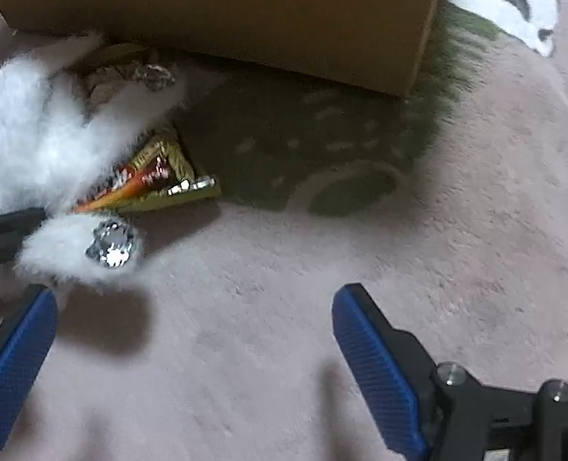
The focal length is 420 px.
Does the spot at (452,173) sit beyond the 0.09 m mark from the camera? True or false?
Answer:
true
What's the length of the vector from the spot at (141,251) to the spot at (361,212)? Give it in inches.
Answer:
3.6 in
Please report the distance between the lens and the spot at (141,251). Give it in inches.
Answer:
6.6 in
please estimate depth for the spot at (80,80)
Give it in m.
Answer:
0.160 m
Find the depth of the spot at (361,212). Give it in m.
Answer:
0.166 m
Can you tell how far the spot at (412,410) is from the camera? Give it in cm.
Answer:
7.9 cm
